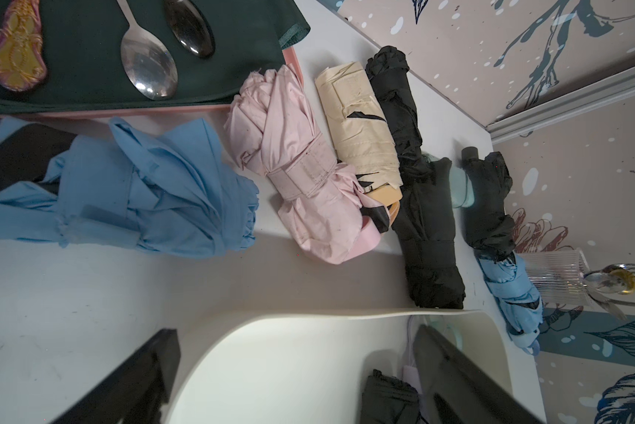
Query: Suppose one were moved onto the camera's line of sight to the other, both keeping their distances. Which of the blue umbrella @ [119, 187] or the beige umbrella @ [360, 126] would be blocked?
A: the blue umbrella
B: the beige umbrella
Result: B
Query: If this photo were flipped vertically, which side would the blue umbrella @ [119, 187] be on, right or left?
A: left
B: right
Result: A
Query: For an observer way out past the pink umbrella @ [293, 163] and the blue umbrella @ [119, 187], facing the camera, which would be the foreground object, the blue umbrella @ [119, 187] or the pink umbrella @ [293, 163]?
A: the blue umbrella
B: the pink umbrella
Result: B
